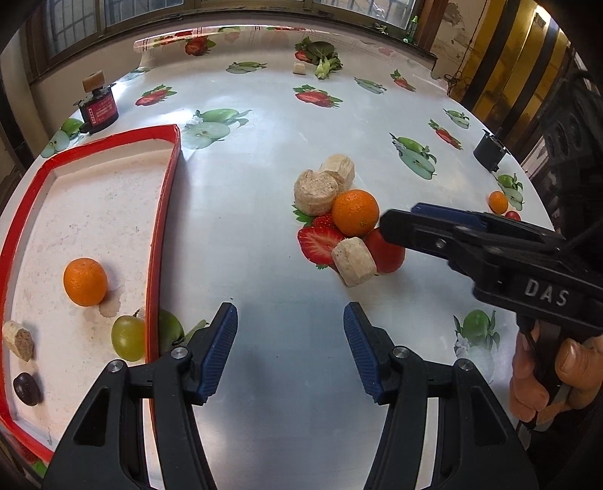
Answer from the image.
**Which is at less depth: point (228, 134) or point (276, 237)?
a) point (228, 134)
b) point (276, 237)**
b) point (276, 237)

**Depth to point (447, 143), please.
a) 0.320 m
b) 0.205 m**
a) 0.320 m

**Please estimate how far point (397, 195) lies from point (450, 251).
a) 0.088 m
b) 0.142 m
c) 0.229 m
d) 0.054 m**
b) 0.142 m

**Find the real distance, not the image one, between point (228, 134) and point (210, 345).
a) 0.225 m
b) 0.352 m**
a) 0.225 m

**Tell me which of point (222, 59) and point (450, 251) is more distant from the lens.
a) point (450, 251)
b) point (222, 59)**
b) point (222, 59)

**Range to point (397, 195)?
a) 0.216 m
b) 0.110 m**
a) 0.216 m

